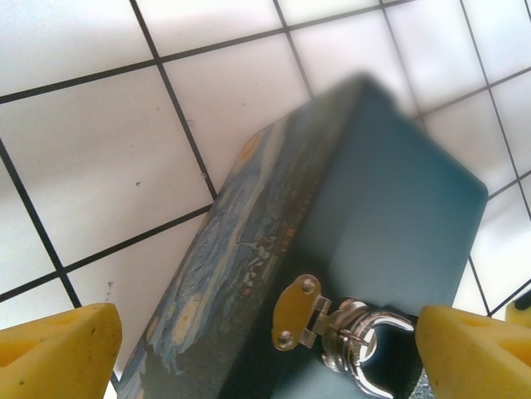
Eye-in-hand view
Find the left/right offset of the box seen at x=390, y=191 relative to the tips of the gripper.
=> Right 42 mm.
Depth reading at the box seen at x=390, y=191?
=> 114 mm.
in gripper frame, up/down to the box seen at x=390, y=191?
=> Up 25 mm.
